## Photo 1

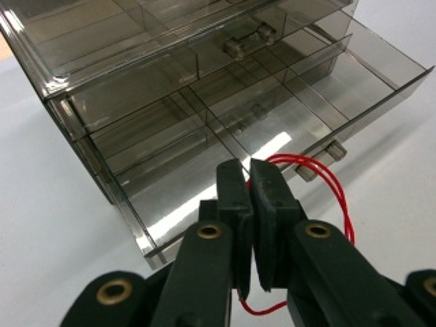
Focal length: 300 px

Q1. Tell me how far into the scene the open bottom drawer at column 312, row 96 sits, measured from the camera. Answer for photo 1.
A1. 27.8 centimetres

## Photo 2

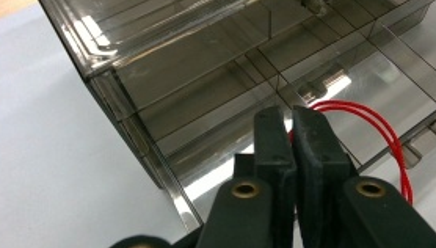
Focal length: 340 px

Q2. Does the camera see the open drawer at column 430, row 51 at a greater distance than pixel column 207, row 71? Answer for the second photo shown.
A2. yes

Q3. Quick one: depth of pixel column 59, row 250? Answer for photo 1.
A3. 20.3 centimetres

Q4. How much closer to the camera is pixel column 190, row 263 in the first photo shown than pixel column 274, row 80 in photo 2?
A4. 12.3 centimetres

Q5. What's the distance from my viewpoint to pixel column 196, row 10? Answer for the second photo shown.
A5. 13.4 centimetres

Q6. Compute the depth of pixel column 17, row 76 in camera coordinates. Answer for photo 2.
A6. 28.0 centimetres

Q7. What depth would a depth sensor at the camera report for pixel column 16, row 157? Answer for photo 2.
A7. 24.0 centimetres

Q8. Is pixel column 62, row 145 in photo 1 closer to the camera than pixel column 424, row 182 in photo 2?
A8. no

